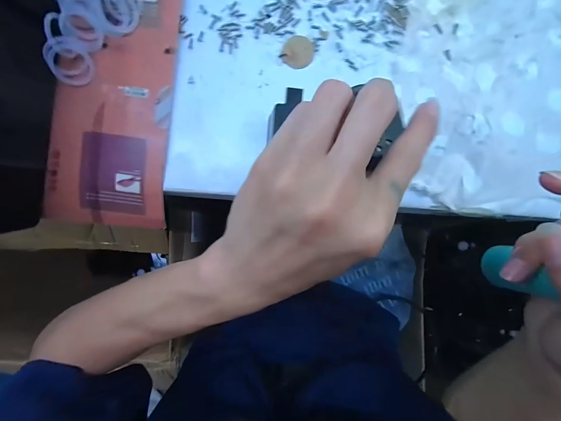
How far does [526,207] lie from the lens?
0.809ft

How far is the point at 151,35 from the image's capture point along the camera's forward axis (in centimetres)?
25.0

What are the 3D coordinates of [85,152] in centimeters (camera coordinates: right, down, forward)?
(-19.0, -5.6, 26.3)

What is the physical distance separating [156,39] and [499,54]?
1.010ft

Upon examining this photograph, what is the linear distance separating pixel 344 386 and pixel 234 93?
38.5cm

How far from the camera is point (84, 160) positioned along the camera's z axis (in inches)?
10.46

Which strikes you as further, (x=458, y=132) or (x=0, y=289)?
(x=0, y=289)

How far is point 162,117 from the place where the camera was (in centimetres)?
25.5

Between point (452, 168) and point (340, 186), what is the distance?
0.633 feet

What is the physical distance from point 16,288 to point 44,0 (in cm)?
69.0

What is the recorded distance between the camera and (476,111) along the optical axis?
0.765 feet

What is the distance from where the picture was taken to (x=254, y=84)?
254mm

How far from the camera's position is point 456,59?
23.4cm

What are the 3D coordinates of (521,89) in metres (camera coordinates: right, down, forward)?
(0.210, -0.106, 0.236)

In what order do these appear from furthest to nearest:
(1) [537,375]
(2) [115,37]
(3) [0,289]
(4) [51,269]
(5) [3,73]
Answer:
(4) [51,269] → (3) [0,289] → (2) [115,37] → (5) [3,73] → (1) [537,375]

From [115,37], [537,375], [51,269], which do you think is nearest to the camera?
[537,375]

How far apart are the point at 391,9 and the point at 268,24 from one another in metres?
0.110

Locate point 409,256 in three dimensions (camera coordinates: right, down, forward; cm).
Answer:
(22.0, 7.8, 47.0)

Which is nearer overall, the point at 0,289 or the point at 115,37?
the point at 115,37

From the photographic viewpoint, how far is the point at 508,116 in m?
0.236

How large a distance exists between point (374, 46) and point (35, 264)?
0.858m

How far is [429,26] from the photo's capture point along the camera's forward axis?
23.6 cm

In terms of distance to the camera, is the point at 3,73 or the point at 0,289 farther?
the point at 0,289
